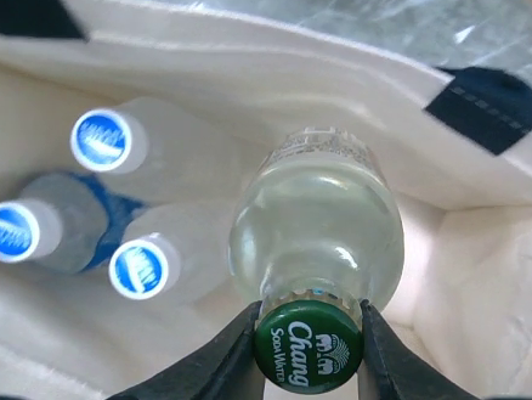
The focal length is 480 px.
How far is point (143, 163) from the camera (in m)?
0.262
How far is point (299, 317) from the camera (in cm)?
11.8
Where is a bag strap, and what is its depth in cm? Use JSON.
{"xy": [16, 0], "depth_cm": 18.1}
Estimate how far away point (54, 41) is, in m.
0.201
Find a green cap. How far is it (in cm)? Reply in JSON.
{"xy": [307, 334], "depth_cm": 11.6}
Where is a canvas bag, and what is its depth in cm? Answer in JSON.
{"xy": [511, 219], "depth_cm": 27.2}
